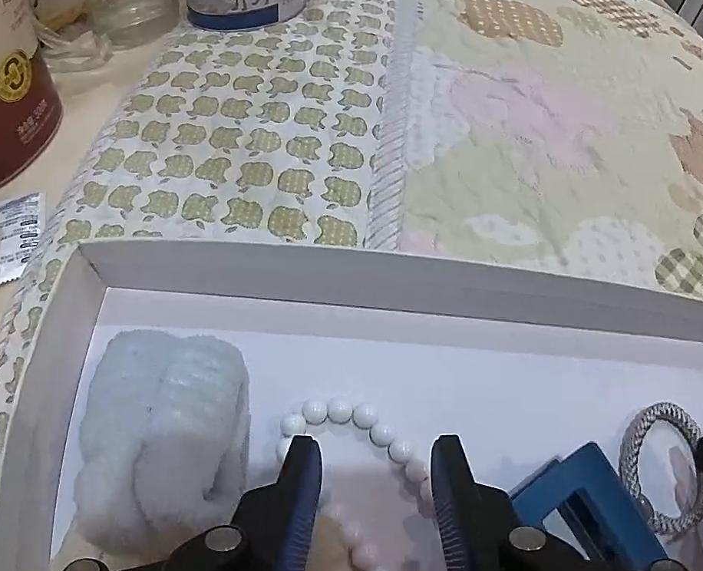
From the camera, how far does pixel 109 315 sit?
7.43 inches

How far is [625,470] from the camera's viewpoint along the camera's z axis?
0.533 ft

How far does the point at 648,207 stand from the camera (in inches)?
9.97

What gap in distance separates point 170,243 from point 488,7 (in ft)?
1.21

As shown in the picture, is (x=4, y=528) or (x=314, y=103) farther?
(x=314, y=103)

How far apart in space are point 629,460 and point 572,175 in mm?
170

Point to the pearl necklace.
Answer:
[371, 565]

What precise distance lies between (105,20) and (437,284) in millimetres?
336

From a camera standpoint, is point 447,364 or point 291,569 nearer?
point 291,569

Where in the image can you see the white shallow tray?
[423, 282]

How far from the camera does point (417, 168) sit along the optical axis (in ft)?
0.81

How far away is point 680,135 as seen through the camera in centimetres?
30.5

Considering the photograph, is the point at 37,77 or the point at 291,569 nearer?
the point at 291,569

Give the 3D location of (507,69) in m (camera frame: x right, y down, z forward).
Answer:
(0.113, -0.163, 0.313)

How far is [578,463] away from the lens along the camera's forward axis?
14.1 cm

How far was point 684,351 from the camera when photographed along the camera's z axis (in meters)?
0.20

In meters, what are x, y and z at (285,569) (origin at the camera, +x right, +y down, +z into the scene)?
(-0.013, 0.051, 0.073)

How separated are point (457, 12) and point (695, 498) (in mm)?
395

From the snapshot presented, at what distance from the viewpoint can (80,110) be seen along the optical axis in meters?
0.27
